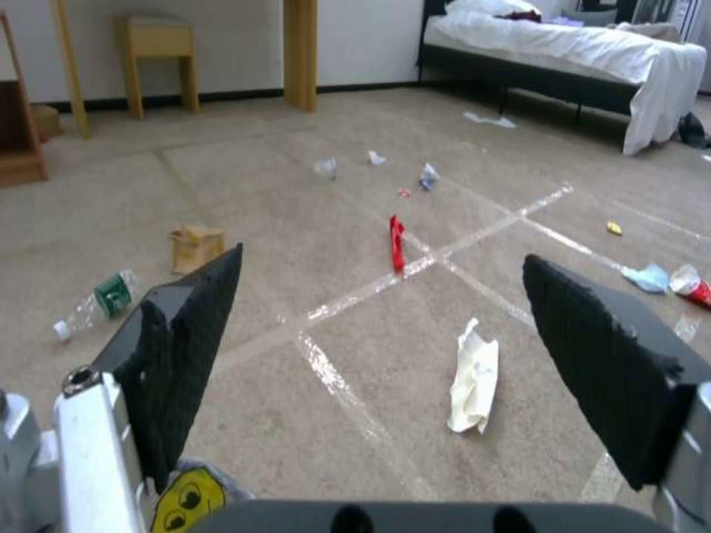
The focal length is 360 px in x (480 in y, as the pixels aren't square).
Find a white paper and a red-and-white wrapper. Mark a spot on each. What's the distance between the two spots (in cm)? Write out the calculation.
White paper: at (472, 389), depth ≈ 75.2 cm
Red-and-white wrapper: at (687, 283), depth ≈ 114.4 cm
Difference across the image ≈ 82.0 cm
Depth difference = 114.4 − 75.2 = 39.2 cm
Distance = √(difference across the image² + depth difference²) = √(82.0² + 39.2²) = 90.9 cm
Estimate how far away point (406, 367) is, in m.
0.816
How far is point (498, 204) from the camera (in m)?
1.571
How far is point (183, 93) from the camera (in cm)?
230.1
